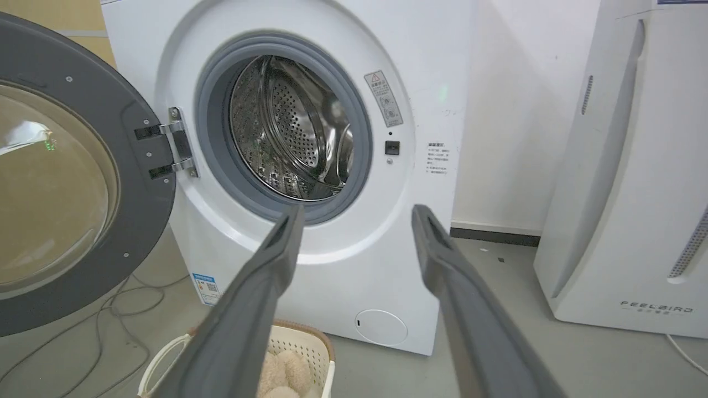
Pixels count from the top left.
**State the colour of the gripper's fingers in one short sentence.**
The gripper's fingers are grey.

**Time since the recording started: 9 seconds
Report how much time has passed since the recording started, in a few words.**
9 seconds

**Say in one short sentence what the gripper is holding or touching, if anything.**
The gripper isn't holding anything.

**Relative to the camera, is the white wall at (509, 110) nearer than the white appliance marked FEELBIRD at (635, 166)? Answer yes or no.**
no

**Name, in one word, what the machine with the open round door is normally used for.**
Laundry

